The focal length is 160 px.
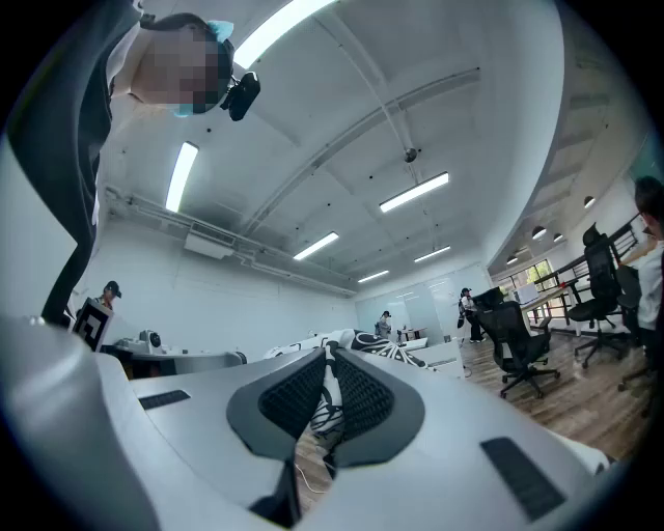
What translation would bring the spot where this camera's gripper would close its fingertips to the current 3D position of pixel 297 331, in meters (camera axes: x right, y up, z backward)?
(-1.024, -1.750, -4.252)

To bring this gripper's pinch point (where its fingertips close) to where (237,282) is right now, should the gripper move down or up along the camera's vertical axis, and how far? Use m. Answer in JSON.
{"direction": "down", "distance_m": 0.269}

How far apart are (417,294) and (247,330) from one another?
18.987ft

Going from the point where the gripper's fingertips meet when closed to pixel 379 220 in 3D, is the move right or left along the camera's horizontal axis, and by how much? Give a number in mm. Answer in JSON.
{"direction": "right", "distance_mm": 1287}

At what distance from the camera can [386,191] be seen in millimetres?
3207

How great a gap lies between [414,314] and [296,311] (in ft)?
14.22

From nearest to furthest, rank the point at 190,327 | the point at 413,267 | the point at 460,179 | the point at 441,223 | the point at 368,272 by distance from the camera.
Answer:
1. the point at 190,327
2. the point at 460,179
3. the point at 441,223
4. the point at 413,267
5. the point at 368,272

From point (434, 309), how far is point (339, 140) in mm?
5922

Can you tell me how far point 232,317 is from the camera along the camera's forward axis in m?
3.18

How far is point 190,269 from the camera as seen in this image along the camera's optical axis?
276.6 cm

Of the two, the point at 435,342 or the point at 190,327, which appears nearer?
the point at 190,327

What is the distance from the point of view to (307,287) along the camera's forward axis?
210.12 inches

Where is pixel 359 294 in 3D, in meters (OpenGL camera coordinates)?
(1.195, -1.084, -6.864)

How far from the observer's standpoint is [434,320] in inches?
198.26

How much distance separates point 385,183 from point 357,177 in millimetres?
652

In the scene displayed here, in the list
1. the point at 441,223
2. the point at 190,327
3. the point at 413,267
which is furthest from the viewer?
the point at 413,267

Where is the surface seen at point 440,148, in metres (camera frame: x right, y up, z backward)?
(2.049, 2.301, -2.193)

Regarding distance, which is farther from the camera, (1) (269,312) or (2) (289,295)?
(2) (289,295)

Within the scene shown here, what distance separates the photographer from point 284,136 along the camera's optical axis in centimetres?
177.0

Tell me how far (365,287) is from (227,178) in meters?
6.12

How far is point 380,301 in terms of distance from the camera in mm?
6307

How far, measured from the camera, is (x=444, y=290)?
507.9cm

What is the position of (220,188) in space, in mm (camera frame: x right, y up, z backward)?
(-2009, 1463, -2280)

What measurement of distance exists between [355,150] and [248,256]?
3.07 metres

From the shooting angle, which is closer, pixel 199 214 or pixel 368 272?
pixel 199 214

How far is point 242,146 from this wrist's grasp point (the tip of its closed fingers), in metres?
2.82

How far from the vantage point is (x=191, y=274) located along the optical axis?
2.76 m
